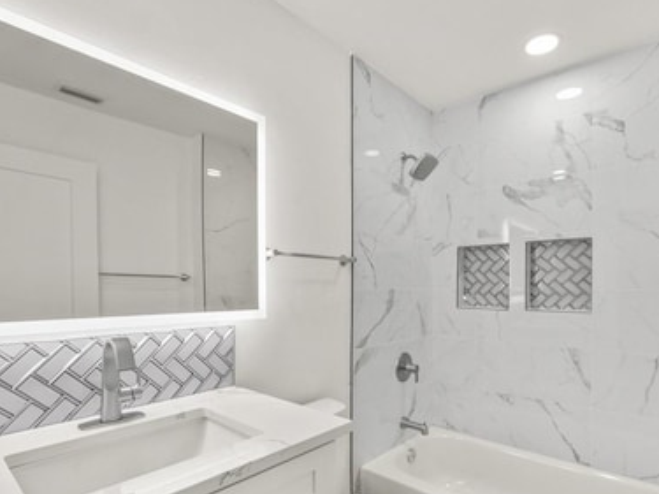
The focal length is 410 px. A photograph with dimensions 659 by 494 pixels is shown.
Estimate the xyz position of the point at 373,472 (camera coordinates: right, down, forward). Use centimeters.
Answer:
(21, 105, 180)

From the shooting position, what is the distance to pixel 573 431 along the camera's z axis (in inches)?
72.5

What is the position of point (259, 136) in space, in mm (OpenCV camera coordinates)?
(-238, -383, 1556)

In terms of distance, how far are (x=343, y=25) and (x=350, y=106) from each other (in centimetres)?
31

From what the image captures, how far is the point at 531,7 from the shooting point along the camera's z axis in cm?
165

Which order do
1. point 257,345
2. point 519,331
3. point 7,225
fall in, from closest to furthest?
1. point 7,225
2. point 257,345
3. point 519,331

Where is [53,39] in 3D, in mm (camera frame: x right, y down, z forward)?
(-661, -493, 1132)

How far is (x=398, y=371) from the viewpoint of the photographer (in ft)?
7.06

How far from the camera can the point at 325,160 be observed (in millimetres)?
1819

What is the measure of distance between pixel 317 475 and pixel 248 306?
2.15 feet

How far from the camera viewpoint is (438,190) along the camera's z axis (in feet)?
8.17

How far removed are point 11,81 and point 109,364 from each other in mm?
695

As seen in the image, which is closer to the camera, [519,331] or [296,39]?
[296,39]

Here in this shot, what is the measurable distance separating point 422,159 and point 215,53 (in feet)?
3.94

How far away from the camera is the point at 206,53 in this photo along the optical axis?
1456mm

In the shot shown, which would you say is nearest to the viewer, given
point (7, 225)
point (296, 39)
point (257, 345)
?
point (7, 225)

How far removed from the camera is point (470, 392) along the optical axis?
7.33 ft

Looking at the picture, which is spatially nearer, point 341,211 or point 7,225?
point 7,225

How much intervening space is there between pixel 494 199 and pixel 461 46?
780mm

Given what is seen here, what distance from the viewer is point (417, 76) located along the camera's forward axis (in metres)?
2.20

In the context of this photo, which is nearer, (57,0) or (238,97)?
(57,0)

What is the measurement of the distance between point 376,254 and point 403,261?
0.25m

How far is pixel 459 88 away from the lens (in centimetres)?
230
